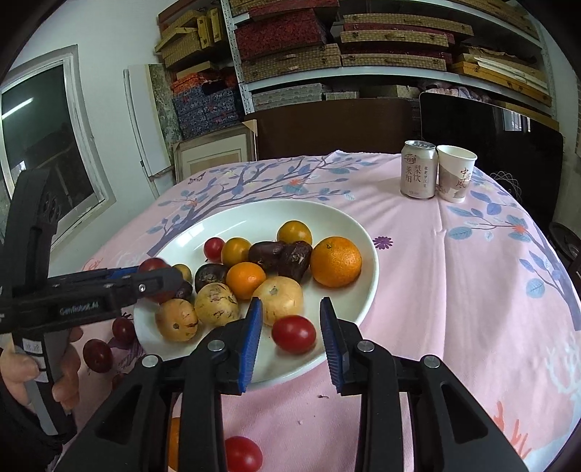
Q1. Do you know how wide the red tomato near column 293, row 333 is? No need to be exact. Don't use digits.
A1. Three centimetres.

Q2. farther from camera: the red tomato near column 293, row 333 or the can?
A2. The can.

Q3. What is the distance between the camera and the paper cup? No need to be exact. Don't use digits.
A3. Twenty-six centimetres.

Q4. If I'm looking through this camera, how far away is the white plate? No need to be exact. Don't use digits.
A4. Thirty-one centimetres.

